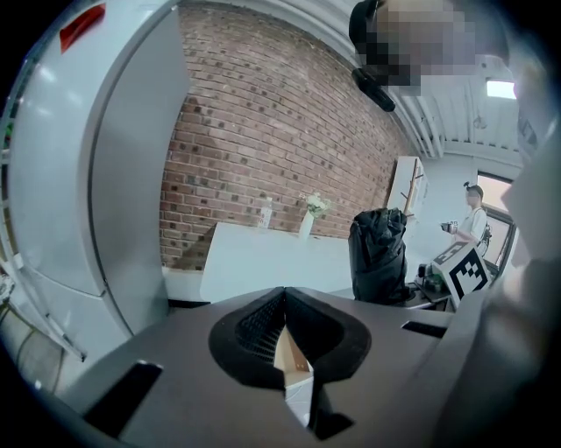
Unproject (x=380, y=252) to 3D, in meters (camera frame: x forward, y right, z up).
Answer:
(0.145, 0.129, -0.039)

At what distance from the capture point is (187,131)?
0.547 metres

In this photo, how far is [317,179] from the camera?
950 millimetres

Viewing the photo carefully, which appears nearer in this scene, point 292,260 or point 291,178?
point 292,260

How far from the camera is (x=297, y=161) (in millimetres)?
847

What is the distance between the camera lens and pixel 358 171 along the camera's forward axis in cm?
109.1

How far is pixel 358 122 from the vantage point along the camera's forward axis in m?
0.928

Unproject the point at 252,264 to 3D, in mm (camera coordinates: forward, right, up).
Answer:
(458, -104, -153)

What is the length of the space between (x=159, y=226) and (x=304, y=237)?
921 millimetres

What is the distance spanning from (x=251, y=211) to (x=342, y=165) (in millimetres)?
826

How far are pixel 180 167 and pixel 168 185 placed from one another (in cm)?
12.2

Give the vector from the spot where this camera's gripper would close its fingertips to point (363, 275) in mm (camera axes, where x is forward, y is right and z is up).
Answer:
(58, 112, -24)

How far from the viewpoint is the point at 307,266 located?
55.7 centimetres

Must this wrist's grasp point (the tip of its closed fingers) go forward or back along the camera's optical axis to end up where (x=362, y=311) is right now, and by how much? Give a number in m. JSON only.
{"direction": "back", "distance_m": 0.052}

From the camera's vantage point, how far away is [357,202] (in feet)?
3.931

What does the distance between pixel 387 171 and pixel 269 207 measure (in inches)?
59.87

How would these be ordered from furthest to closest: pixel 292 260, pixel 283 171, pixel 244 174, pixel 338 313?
pixel 283 171
pixel 244 174
pixel 292 260
pixel 338 313

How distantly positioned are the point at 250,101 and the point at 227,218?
28.74 inches

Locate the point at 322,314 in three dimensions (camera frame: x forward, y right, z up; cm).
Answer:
(6.4, 2.3, -5.2)

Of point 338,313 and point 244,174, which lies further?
point 244,174

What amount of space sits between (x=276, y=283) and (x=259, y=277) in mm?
56

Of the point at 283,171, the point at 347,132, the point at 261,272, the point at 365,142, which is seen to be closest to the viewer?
the point at 261,272

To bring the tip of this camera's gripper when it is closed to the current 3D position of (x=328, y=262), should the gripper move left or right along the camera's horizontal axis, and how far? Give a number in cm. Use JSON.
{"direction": "right", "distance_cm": 23.5}

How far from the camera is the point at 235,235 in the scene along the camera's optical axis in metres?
0.658

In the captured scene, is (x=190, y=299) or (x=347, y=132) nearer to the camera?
(x=190, y=299)

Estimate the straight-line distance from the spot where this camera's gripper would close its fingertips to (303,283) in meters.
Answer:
0.371

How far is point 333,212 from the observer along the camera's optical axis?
1107 mm
